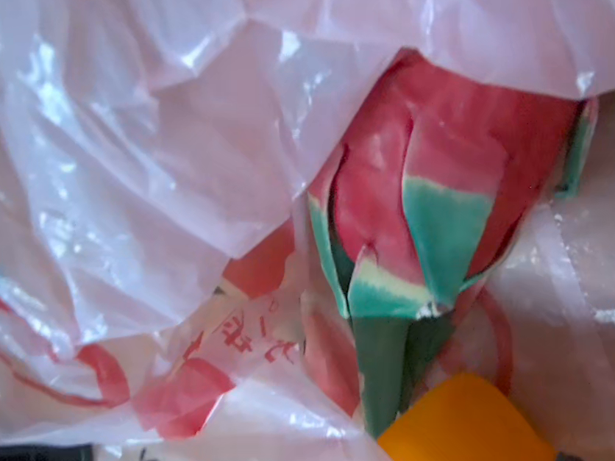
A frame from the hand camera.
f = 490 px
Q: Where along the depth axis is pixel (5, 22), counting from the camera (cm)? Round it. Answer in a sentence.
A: The estimated depth of pixel (5, 22) from the camera is 8 centimeters.
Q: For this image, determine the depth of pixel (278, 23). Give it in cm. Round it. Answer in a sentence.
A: Pixel (278, 23) is at a depth of 9 centimeters.
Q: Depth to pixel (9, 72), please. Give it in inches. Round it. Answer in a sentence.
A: The estimated depth of pixel (9, 72) from the camera is 3 inches.
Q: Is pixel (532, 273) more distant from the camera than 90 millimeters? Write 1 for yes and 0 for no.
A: 1
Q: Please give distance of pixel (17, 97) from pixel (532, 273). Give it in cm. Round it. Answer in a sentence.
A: The distance separating pixel (17, 97) and pixel (532, 273) is roughly 17 centimeters.
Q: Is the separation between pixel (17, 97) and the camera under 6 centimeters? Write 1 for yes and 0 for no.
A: 0
